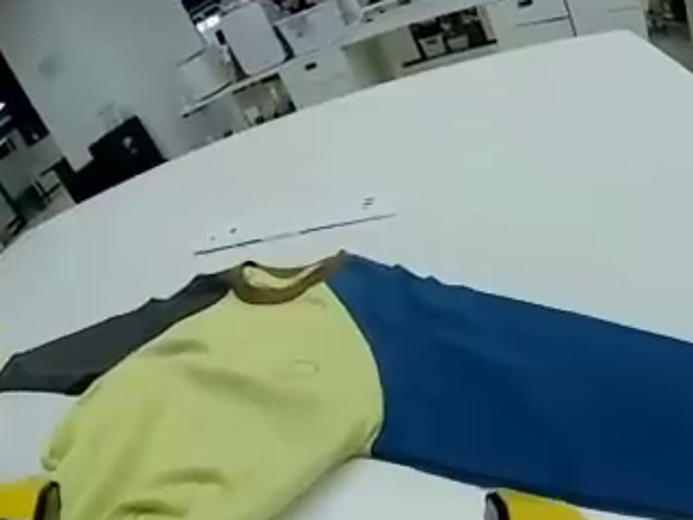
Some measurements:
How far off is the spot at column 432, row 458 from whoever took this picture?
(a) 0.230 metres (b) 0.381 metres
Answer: a
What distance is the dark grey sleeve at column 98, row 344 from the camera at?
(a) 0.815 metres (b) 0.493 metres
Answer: b
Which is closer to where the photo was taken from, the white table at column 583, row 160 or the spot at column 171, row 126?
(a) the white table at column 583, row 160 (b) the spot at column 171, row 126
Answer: a
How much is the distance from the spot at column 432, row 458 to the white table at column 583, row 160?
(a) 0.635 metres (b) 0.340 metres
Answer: b
